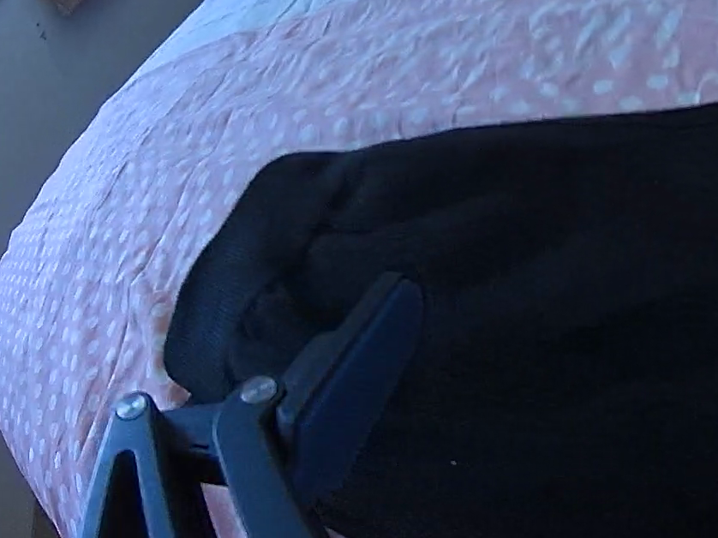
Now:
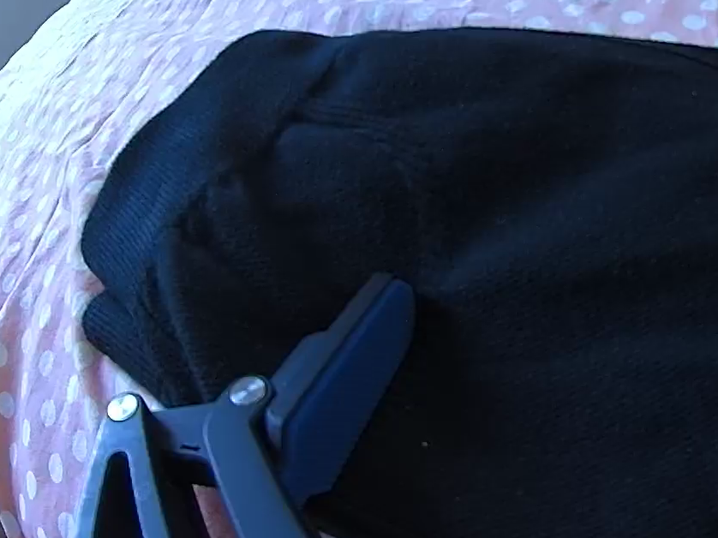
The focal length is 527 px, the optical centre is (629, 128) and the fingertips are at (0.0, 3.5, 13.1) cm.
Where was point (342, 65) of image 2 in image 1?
[354, 178]
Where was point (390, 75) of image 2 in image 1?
[397, 183]
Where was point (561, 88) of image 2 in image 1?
[540, 177]
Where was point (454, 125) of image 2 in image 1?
[454, 217]
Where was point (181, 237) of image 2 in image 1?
[241, 338]
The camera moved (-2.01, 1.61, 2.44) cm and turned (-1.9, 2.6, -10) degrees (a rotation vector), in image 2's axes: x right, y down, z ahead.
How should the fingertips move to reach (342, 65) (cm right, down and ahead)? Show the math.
Same point in image 1: (354, 178)
Lens distortion: too large to triangulate
Depth ≈ 16.8 cm
Right of the camera ≈ -10.3 cm
Down from the camera ≈ -2.3 cm
Offset = (right, down, depth) - fingertips = (-10.3, -2.3, 16.8) - (0.0, 3.5, 13.1) = (-10.3, -5.8, 3.7) cm
Between the fingers? no
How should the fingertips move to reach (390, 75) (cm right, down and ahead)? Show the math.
Same point in image 1: (397, 183)
Lens distortion: too large to triangulate
Depth ≈ 16.2 cm
Right of the camera ≈ -8.0 cm
Down from the camera ≈ -1.8 cm
Offset = (right, down, depth) - fingertips = (-8.0, -1.8, 16.2) - (0.0, 3.5, 13.1) = (-8.0, -5.3, 3.1) cm
Between the fingers? no
